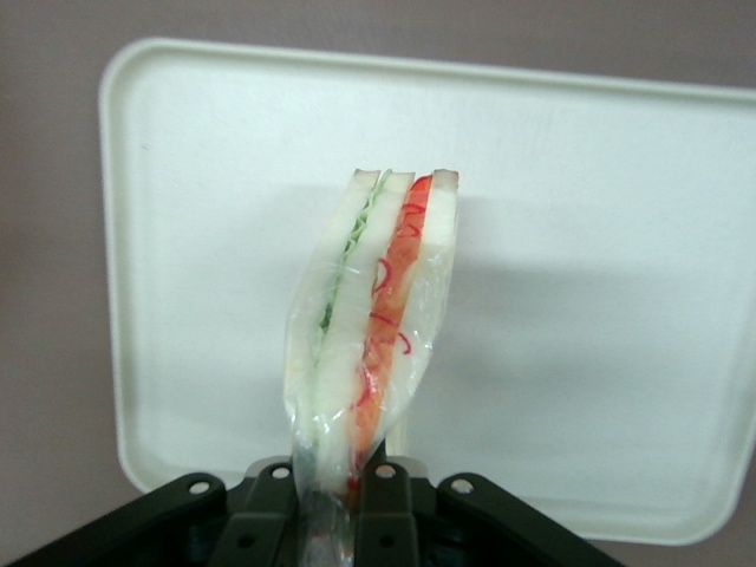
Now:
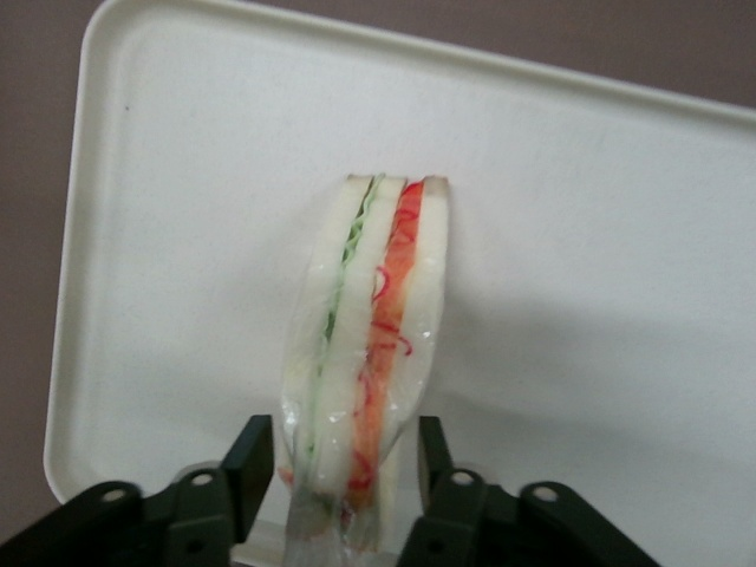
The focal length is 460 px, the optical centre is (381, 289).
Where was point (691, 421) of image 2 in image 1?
[652, 342]
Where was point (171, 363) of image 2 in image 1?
[215, 359]
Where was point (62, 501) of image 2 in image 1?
[142, 490]
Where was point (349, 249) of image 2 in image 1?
[351, 241]
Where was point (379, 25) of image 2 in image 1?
[351, 48]
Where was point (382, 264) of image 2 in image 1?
[384, 255]
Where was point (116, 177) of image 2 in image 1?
[144, 208]
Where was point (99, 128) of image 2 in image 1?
[124, 168]
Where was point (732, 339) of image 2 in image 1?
[677, 270]
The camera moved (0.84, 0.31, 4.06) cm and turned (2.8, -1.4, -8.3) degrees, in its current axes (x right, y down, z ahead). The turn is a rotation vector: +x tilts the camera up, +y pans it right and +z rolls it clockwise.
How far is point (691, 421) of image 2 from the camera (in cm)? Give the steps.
In image 1: (652, 342)
Lens distortion: small
Corrected for the turn = (652, 342) rotated by (-2.8, 1.4, 8.3) degrees = (657, 406)
Parallax in x = 657 − 691 = -34 px
Pixels from centre = 657 − 381 = 276 px
Depth = (focal length × move right − pixels from centre × move ahead) ÷ parallax = (460 × 0.84 − 276 × 4.06) ÷ (-34) = (386.4 − 1120.56) ÷ (-34) = -734.16 ÷ (-34) = 21.6 cm
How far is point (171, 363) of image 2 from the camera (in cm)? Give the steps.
In image 1: (215, 359)
Lens distortion: small
Corrected for the turn = (215, 359) rotated by (-2.8, 1.4, 8.3) degrees = (216, 357)
Parallax in x = 216 − 171 = 45 px
Pixels from centre = 216 − 381 = -165 px
Depth = (focal length × move right − pixels from centre × move ahead) ÷ parallax = (460 × 0.84 − (-165) × 4.06) ÷ 45 = (386.4 − (-669.9)) ÷ 45 = 1056.3 ÷ 45 = 23.5 cm
